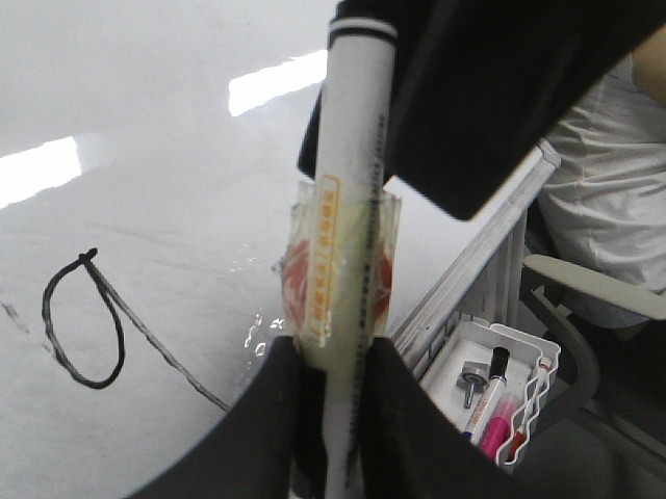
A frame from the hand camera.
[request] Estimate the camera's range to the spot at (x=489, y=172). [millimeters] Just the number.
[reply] 100
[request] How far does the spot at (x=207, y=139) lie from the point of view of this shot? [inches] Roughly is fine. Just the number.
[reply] 12
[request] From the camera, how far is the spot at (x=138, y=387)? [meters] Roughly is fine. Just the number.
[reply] 0.20
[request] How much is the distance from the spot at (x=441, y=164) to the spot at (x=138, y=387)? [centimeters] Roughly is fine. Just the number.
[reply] 16
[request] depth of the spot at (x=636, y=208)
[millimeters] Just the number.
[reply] 755
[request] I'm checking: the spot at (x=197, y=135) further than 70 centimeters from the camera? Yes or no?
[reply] no
